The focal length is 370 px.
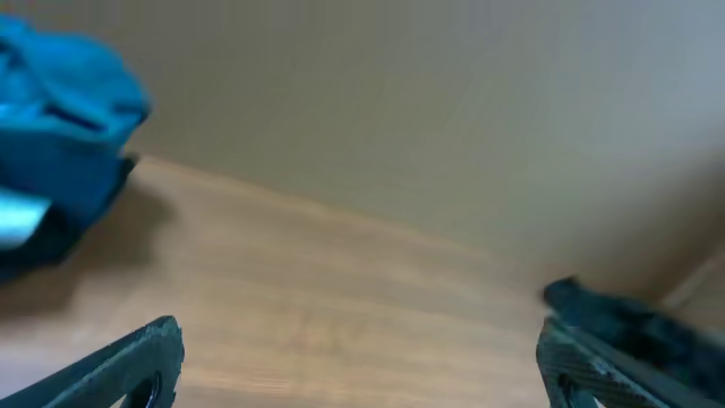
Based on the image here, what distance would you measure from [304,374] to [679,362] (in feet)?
1.860

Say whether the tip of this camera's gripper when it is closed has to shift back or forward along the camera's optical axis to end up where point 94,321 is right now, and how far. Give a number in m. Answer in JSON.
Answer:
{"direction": "forward", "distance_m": 0.196}

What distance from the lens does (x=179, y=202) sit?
48.6cm

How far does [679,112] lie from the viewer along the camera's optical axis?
66.2 centimetres

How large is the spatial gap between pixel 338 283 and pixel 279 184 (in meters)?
0.236

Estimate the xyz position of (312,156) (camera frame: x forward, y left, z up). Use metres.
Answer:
(0.606, 0.084, 0.078)

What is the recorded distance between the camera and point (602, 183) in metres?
0.714

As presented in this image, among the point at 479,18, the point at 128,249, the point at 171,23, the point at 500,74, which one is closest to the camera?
the point at 128,249

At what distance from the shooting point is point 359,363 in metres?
0.359

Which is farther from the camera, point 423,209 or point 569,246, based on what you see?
point 569,246

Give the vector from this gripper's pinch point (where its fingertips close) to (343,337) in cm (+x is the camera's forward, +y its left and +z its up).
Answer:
(28.7, 1.9, -10.4)

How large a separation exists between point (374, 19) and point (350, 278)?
362mm

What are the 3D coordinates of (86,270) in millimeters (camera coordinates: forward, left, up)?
(331, 252, -60)

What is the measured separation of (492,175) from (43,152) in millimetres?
620

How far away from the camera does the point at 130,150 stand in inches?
21.96

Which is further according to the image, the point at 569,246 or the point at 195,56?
the point at 569,246

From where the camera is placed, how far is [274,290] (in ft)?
1.331

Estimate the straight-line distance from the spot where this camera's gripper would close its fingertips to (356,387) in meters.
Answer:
0.271

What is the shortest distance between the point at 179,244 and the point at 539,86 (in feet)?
1.912

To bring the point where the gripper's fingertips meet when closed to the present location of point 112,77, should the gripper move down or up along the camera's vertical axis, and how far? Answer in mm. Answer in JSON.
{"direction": "up", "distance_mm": 161}

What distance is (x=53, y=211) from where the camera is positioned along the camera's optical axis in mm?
292

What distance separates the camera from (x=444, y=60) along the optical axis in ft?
1.838

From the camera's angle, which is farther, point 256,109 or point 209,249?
point 256,109

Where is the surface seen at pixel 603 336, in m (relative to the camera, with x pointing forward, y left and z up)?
(0.575, -0.379, -0.207)

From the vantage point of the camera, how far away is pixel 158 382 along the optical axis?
0.084 metres

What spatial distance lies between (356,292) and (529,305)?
0.329m

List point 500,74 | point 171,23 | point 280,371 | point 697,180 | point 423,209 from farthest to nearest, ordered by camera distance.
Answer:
point 697,180 > point 423,209 > point 500,74 > point 171,23 > point 280,371
